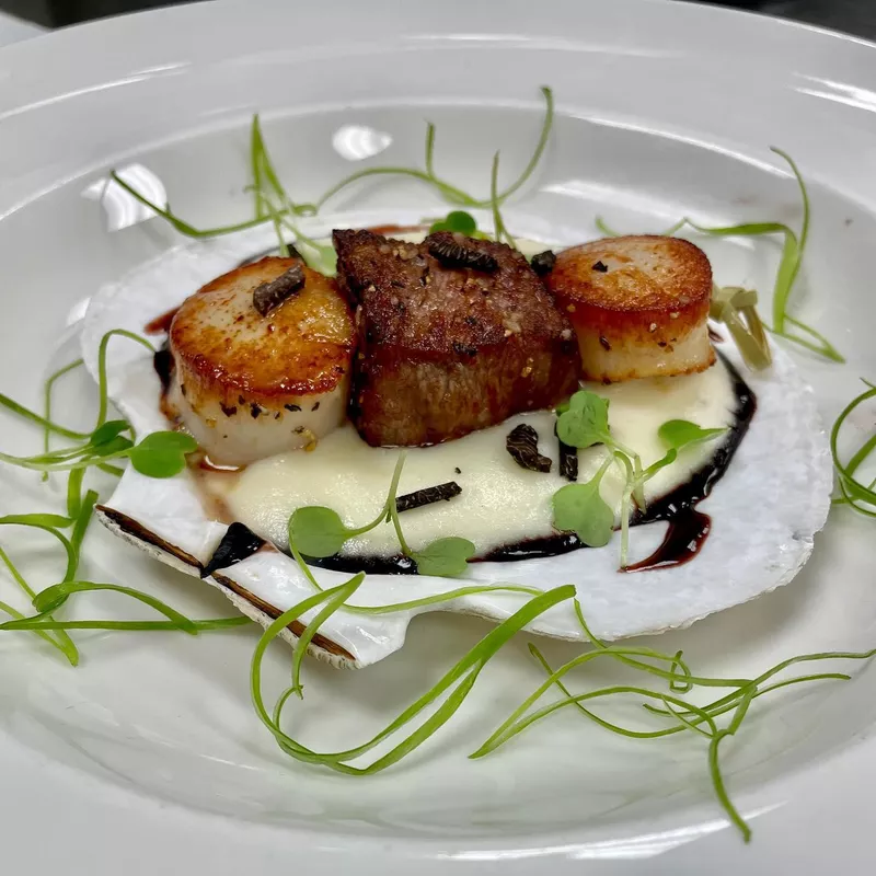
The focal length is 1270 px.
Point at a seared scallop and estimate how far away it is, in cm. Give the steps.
Pixel: (262, 360)
Opposite edges: (211, 459), (308, 268)
Size in pixels = sqrt((308 - 211)^2 + (459 - 268)^2) = 214 px
True size ≈ 3.8 cm
Depth = focal length * true size / size in pixels = 1270 * 3.8 / 214 = 22.6 cm
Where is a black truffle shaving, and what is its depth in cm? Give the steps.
Pixel: (461, 255)
Opposite edges: (429, 246), (498, 265)
Size in pixels = sqrt((498 - 429)^2 + (265 - 246)^2) = 72 px
True size ≈ 1.3 cm
Depth = focal length * true size / size in pixels = 1270 * 1.3 / 72 = 22.9 cm
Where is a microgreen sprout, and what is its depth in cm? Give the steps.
Pixel: (782, 288)
Opposite edges: (771, 148), (771, 360)
Size in pixels = 360 - 148 = 212 px
True size ≈ 4.7 cm
Depth = focal length * true size / size in pixels = 1270 * 4.7 / 212 = 28.2 cm
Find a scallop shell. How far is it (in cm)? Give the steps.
Pixel: (608, 598)
Opposite edges: (93, 373), (805, 554)
Size in pixels = sqrt((805 - 93)^2 + (554 - 373)^2) = 735 px
True size ≈ 12.7 cm
Depth = focal length * true size / size in pixels = 1270 * 12.7 / 735 = 21.9 cm
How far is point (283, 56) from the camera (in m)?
0.321
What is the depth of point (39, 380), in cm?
26.7
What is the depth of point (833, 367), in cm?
27.7
